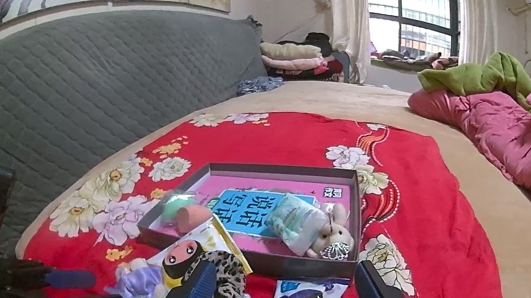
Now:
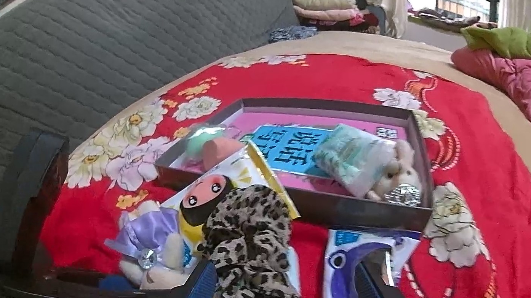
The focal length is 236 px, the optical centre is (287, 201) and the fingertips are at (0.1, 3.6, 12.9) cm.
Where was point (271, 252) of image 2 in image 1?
out of view
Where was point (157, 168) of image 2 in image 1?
[139, 228]
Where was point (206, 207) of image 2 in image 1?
[183, 265]
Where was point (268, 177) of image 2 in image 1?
[229, 242]
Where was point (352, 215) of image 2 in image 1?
[295, 269]
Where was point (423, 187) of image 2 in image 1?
[354, 242]
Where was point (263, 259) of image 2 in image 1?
out of view
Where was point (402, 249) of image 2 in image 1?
[332, 293]
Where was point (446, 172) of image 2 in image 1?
[382, 224]
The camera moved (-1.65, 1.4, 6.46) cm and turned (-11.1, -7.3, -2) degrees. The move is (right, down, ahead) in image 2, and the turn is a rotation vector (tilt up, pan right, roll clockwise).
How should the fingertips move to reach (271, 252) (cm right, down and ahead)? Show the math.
Same point in image 1: out of view, so can't triangulate
Estimated depth: about 13.7 cm
Right of the camera = (x - centre x) * depth / focal length = (271 - 287) * 13.7 / 236 = -0.9 cm
Down from the camera = (y - centre y) * depth / focal length = (252 - 201) * 13.7 / 236 = 3.0 cm
Offset = (right, down, depth) - fingertips = (-0.9, 3.0, 13.7) - (0.1, 3.6, 12.9) = (-1.0, -0.6, 0.8) cm
Between the fingers? maybe
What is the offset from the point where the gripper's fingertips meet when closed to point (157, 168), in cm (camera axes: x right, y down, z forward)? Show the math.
Same point in image 1: (139, 228)
Lens distortion: too large to triangulate
Estimated depth: about 25.4 cm
Right of the camera: about -15.9 cm
Down from the camera: about -4.1 cm
Offset = (right, down, depth) - fingertips = (-15.9, -4.1, 25.4) - (0.1, 3.6, 12.9) = (-16.0, -7.7, 12.5) cm
Between the fingers? no
